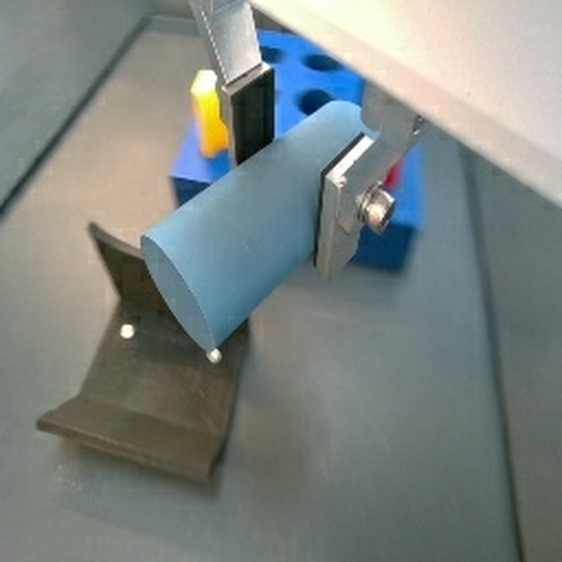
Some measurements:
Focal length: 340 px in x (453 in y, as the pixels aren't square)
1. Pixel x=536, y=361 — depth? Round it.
Approx. 0.26 m.
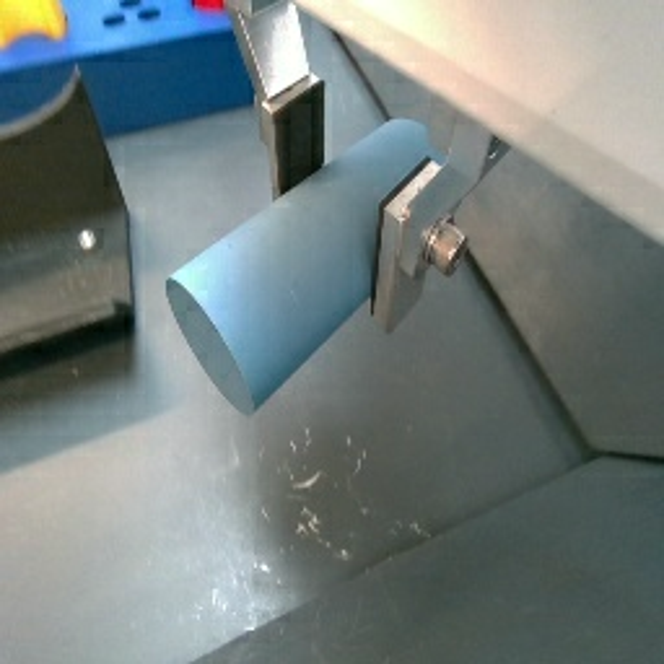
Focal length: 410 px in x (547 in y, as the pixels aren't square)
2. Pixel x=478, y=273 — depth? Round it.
Approx. 0.26 m.
